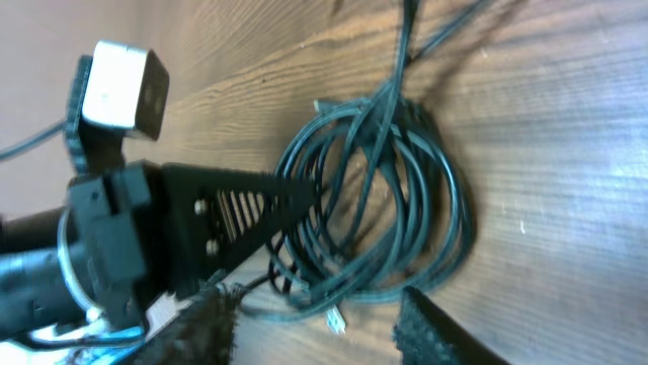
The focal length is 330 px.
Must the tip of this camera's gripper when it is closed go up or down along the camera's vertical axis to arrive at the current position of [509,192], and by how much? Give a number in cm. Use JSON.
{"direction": "up", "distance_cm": 3.0}

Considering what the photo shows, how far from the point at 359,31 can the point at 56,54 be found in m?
0.772

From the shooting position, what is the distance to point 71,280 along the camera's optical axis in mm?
144

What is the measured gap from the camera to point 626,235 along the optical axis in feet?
0.350

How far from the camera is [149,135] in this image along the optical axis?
179 mm

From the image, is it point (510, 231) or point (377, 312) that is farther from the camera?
point (377, 312)

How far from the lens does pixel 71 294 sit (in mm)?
147

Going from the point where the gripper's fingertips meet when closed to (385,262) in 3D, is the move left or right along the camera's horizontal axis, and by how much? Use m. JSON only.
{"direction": "right", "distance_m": 0.033}

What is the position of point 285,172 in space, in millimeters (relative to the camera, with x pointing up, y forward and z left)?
(5, 210, 23)

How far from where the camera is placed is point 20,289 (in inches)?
5.55

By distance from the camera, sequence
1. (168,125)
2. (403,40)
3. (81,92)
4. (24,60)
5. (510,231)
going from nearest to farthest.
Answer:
(510,231) < (81,92) < (403,40) < (168,125) < (24,60)

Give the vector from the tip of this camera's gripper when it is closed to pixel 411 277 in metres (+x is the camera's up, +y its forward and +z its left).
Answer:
(-0.014, 0.071, -0.046)

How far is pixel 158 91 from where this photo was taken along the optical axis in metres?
0.181

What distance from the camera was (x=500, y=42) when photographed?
5.49 inches

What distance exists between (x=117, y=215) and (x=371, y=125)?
124 mm

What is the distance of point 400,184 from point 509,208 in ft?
0.174

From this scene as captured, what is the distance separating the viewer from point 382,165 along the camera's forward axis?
0.570 ft

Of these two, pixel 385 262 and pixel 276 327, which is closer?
pixel 385 262

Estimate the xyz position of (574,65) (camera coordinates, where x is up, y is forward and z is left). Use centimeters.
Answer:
(4.2, 11.9, -9.3)

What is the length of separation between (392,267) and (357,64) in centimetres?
12.3

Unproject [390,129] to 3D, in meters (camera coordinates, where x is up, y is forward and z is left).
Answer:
(0.025, 0.163, -0.034)

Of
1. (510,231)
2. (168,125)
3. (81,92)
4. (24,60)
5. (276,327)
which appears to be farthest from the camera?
(24,60)

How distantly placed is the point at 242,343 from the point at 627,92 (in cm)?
32.8

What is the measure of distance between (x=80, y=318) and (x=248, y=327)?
0.171 m

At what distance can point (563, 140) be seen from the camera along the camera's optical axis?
0.121 metres

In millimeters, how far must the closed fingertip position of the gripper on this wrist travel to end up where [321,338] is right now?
147
